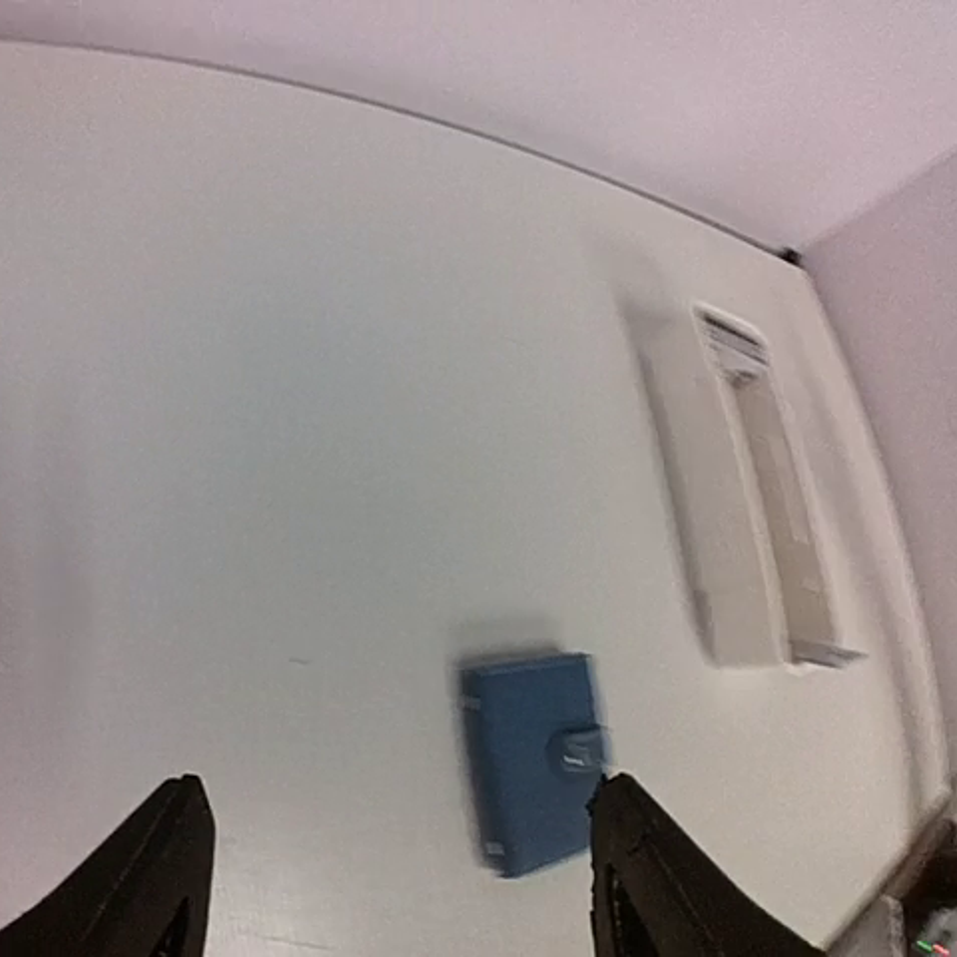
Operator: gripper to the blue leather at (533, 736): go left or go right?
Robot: Right
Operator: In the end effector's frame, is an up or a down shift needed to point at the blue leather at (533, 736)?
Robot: Down
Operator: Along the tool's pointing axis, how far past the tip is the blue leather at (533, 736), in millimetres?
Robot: 164 mm
